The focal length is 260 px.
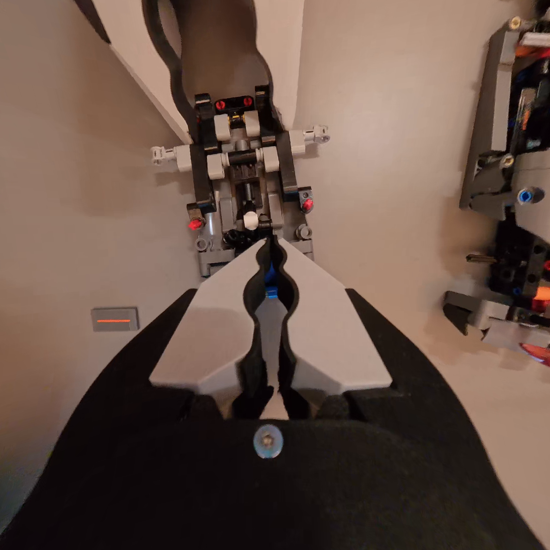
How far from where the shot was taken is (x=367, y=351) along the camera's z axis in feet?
0.240

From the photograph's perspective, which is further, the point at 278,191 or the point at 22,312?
the point at 22,312

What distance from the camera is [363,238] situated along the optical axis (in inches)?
6.61

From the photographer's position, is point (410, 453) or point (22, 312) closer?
point (410, 453)

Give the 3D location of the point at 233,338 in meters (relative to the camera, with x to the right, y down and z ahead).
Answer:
(-0.012, 0.018, 0.076)

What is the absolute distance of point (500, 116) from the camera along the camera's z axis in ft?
0.459

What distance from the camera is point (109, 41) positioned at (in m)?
0.106

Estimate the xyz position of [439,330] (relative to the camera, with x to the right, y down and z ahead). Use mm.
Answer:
(111, 37, 175)

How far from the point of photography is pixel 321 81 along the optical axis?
0.153 m

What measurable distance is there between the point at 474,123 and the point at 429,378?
168mm

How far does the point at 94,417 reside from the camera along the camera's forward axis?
5.7 centimetres

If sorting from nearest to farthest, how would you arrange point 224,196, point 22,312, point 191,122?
point 191,122 < point 224,196 < point 22,312

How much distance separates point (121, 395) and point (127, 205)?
14.7 cm

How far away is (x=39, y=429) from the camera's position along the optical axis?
0.199m

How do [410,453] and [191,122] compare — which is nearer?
[410,453]

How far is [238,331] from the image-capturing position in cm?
7.8

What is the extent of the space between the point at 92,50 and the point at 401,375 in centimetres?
24.1

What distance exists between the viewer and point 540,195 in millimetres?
120

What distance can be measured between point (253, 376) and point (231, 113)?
0.475 ft

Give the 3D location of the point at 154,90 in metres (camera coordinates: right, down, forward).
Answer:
(-0.059, -0.091, 0.121)

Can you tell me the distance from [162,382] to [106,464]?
19mm

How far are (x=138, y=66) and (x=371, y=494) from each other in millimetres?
170

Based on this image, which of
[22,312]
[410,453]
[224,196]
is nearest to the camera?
[410,453]
